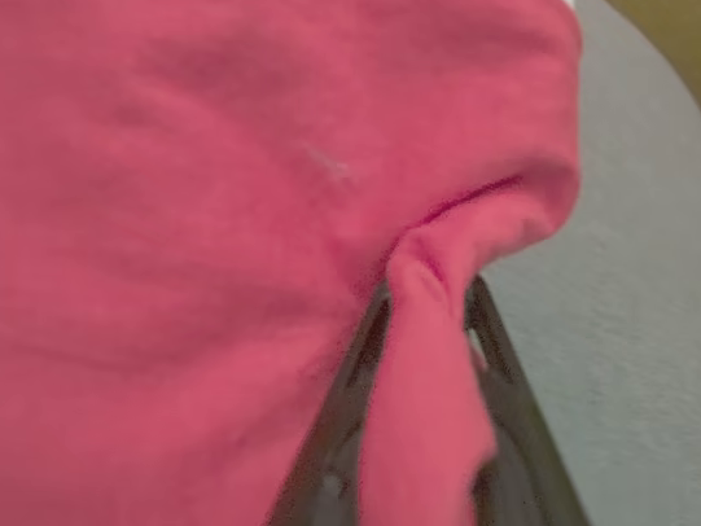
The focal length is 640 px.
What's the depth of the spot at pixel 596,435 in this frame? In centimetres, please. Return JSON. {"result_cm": 19.4}
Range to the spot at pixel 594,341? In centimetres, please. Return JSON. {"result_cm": 20.8}
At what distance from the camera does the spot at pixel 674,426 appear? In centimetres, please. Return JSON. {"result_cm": 22.0}
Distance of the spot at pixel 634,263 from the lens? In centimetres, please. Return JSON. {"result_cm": 23.8}
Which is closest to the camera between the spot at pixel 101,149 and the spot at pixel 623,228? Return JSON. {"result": "spot at pixel 101,149"}
